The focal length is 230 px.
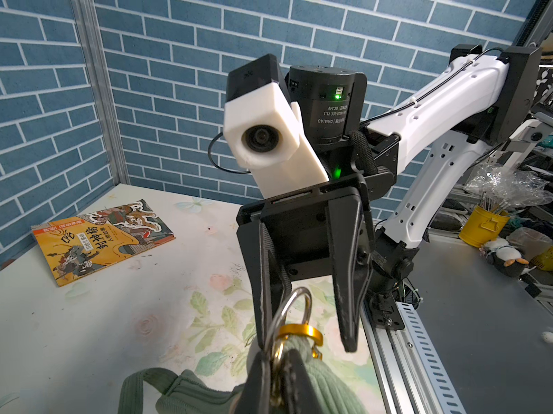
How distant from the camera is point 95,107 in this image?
633mm

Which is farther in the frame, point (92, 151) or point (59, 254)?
point (92, 151)

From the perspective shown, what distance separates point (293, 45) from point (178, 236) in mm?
521

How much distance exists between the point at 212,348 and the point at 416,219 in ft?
1.367

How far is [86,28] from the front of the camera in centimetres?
56.3

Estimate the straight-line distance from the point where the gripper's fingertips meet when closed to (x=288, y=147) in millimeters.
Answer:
87

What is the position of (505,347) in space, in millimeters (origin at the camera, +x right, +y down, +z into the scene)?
(474, 272, 460)

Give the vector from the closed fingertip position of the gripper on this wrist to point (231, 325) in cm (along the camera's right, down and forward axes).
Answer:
(-8.1, 14.5, 31.6)

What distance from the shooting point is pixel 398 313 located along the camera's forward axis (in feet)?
1.521

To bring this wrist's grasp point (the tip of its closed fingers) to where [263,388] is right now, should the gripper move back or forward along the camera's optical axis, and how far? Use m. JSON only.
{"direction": "back", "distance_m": 0.025}

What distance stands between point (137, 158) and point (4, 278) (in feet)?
1.353

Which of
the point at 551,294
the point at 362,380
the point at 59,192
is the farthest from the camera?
the point at 551,294

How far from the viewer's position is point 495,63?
0.294 m

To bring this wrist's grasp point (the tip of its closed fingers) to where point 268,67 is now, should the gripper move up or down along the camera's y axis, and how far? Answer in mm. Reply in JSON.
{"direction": "up", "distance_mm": 120}

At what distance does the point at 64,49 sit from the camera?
0.536 meters

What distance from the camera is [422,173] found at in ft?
1.377

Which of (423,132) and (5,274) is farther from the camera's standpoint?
(5,274)

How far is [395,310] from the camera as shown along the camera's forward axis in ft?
1.525

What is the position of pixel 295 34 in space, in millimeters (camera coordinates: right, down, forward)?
(46, -384, 575)

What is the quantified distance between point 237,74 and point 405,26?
2.042ft

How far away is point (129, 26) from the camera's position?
1.911 feet

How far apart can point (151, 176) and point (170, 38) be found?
1.204 ft

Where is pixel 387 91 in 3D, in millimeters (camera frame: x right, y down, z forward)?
(289, -279, 617)

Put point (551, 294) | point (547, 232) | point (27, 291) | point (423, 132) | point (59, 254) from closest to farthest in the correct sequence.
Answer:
point (423, 132) < point (27, 291) < point (59, 254) < point (551, 294) < point (547, 232)

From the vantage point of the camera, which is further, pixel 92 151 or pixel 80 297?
pixel 92 151

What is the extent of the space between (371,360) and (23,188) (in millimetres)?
738

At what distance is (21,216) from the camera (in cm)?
47.0
